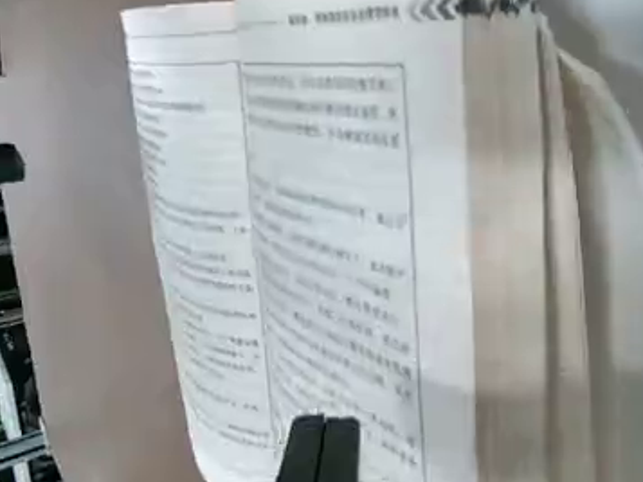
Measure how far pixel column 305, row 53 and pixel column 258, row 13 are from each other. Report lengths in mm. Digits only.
36

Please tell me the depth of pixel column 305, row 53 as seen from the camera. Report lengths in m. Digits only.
0.206

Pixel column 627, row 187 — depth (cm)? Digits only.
14.9

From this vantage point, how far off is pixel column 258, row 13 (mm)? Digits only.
230

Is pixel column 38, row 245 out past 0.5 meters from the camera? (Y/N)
Y

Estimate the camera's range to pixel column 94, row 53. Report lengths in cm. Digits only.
55.5

